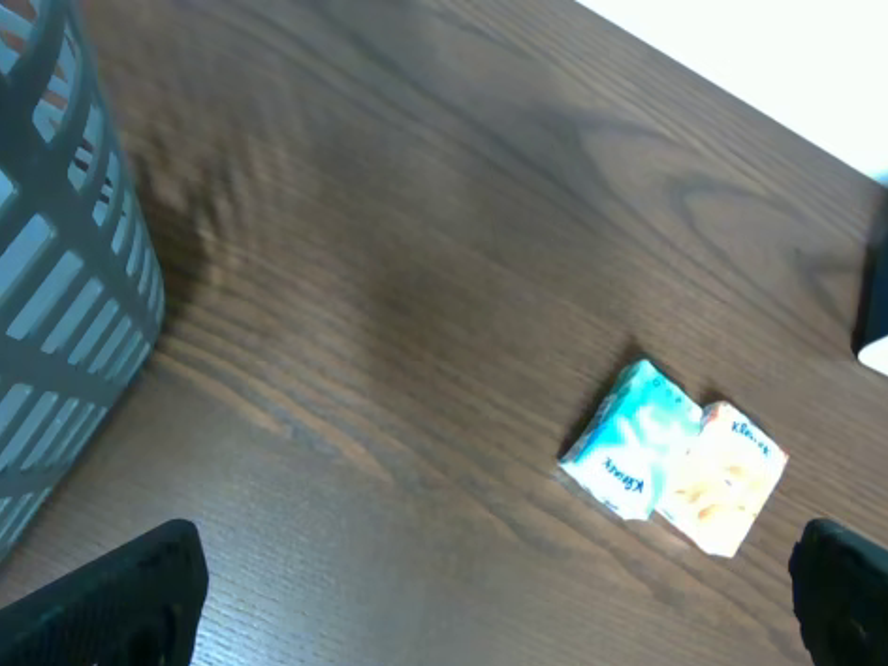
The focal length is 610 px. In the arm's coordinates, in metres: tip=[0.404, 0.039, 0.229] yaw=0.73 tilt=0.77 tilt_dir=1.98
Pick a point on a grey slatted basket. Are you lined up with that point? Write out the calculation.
Grey slatted basket: pixel (23, 266)
Going straight down, the gripper lands at: (358, 520)
Error right in the image ≈ -0.115 m
Error up in the image ≈ 0.076 m
Image right, in the arm's axes = (cos(yaw), sin(yaw)) = (cos(0.73), sin(0.73)) = (0.745, 0.667)
Image up, in the arm's axes = (-sin(yaw), cos(yaw)) = (-0.667, 0.745)
Move = error right × image right + error up × image up = -0.115 × (0.745, 0.667) + 0.076 × (-0.667, 0.745) = (-0.136, -0.020) m
Target = tip + move = (0.404, 0.039) + (-0.136, -0.020) = (0.268, 0.019) m
Length of the move = √((-0.136)² + (-0.020)²) = 0.137 m
Lined up (within 0.02 m)? 0.137 ≥ 0.02, so no
